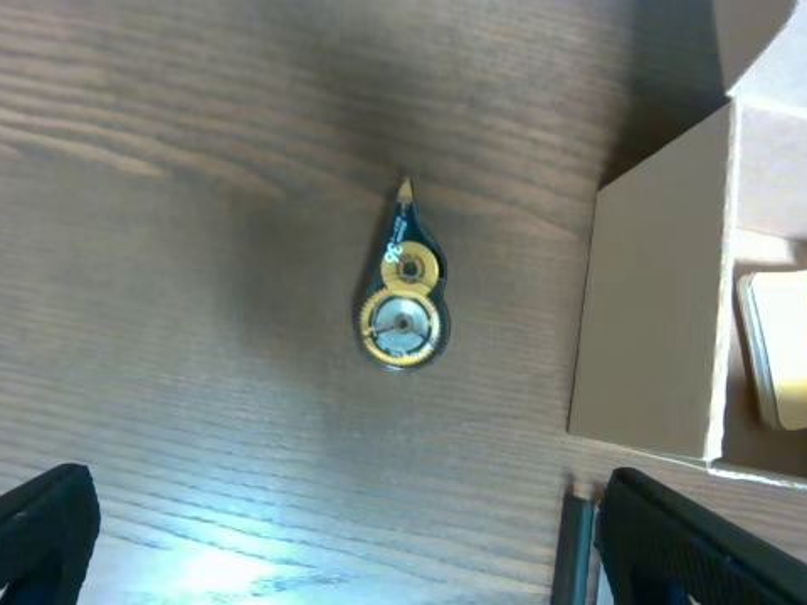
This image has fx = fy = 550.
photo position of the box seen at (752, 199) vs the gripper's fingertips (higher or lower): Higher.
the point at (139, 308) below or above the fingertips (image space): Above.
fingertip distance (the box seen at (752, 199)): 28.4 centimetres.
